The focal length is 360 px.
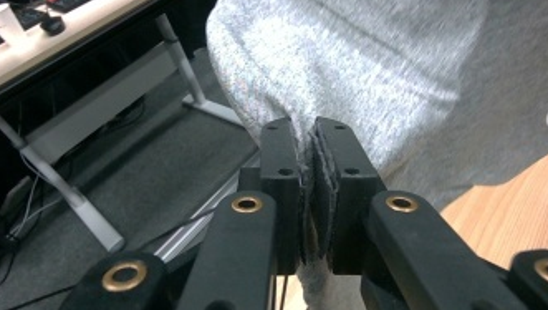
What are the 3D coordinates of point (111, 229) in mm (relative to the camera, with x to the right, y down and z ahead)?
(-634, 291, 1408)

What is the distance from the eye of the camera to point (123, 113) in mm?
2027

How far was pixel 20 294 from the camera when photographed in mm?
1334

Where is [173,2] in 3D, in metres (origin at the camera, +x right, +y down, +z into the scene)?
(-0.302, -0.455, 1.073)

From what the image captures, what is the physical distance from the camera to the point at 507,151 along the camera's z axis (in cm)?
19.2

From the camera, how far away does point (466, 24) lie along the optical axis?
0.156 meters

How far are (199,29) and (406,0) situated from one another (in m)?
2.266

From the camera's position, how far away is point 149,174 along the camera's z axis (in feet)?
5.372

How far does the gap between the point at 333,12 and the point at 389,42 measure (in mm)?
28

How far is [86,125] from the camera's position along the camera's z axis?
1.517 m

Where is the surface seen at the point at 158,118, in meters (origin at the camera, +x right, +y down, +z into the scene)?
(-0.628, -0.198, 1.955)

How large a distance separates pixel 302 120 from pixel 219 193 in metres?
1.367

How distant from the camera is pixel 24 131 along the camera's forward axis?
4.959ft

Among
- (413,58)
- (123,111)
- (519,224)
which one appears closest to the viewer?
(413,58)

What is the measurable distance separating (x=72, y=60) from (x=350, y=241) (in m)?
0.980

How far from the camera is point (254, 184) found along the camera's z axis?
0.091 metres

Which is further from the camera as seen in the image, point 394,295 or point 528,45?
point 528,45

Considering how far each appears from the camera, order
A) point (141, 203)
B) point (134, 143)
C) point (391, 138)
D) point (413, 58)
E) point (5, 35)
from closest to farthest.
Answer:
point (391, 138) < point (413, 58) < point (5, 35) < point (141, 203) < point (134, 143)

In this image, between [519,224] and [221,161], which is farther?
[221,161]

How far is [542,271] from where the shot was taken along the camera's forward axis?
5.7 cm

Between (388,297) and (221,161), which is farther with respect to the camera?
(221,161)

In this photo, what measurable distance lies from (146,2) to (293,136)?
1093 millimetres

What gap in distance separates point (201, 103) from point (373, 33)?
5.816ft
